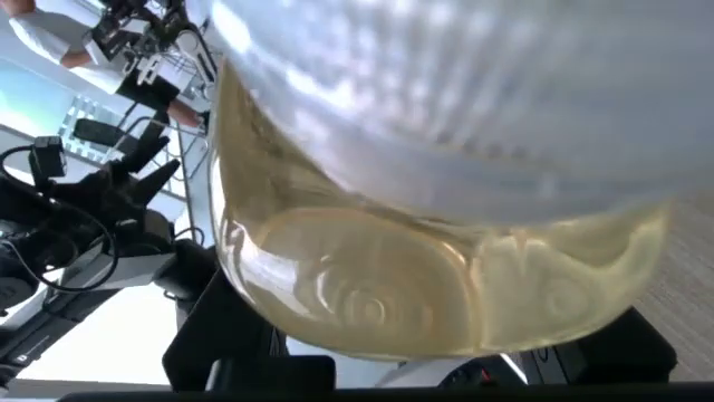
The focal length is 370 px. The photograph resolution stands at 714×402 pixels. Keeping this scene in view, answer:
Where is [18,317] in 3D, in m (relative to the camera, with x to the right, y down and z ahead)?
(-0.479, 0.168, 0.515)

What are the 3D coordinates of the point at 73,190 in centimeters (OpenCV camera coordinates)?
(-38.2, -1.2, 48.9)

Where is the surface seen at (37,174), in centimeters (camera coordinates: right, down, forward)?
(-39.6, -3.0, 45.0)

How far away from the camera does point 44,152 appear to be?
0.44 meters

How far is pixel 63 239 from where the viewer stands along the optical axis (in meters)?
0.49

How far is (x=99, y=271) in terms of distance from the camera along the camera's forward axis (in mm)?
523

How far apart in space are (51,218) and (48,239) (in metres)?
0.03

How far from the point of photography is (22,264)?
1.537 feet

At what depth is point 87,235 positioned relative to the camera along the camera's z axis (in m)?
0.50

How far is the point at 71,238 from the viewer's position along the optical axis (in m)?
0.49

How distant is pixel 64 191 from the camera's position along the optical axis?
1.598ft

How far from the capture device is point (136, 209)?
0.54 meters

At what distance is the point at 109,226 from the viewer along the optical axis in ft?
1.68
